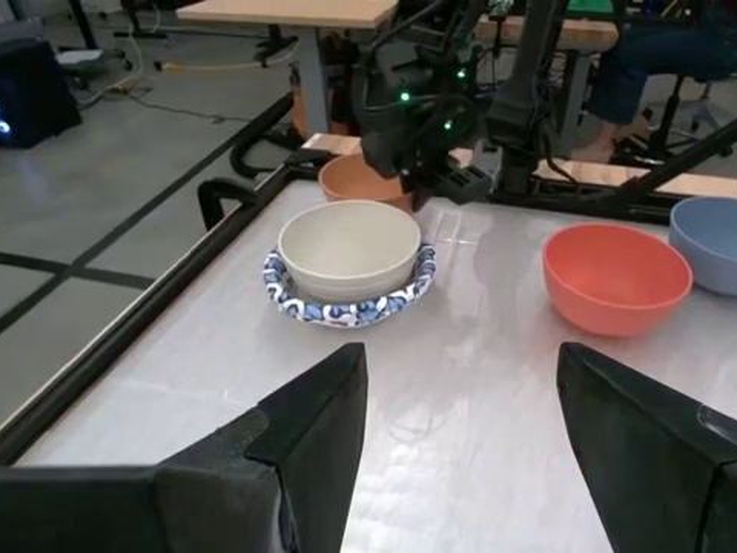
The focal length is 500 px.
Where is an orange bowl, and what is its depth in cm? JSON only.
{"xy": [618, 275], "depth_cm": 62.5}
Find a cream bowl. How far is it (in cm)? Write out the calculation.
Position in the image: (352, 238)
Endpoints: (282, 255), (420, 245)
Apparent size = sqrt((420 - 282)**2 + (255 - 245)**2) = 138 px
Physical size ~ 16.3 cm
Distance = focal length * physical size / apparent size = 500 * 16.3 / 138 = 59.1 cm
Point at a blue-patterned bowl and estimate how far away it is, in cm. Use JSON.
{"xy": [361, 314], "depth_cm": 53.4}
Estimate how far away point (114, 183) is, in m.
2.917
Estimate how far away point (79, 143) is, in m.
3.401
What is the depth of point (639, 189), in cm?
78.3
